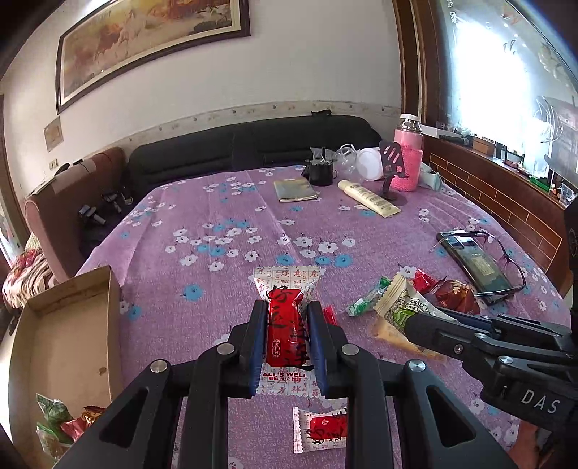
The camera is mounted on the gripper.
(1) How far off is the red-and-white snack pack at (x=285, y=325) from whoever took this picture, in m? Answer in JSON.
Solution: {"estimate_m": 0.103}
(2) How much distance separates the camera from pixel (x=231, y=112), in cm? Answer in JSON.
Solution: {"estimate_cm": 136.3}
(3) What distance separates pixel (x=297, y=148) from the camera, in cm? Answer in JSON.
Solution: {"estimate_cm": 134.4}
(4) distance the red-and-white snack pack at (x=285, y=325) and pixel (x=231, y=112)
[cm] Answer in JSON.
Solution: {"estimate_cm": 167.7}
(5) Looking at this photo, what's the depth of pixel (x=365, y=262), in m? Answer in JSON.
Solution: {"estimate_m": 0.281}
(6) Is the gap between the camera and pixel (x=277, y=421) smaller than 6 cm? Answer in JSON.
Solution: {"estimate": false}
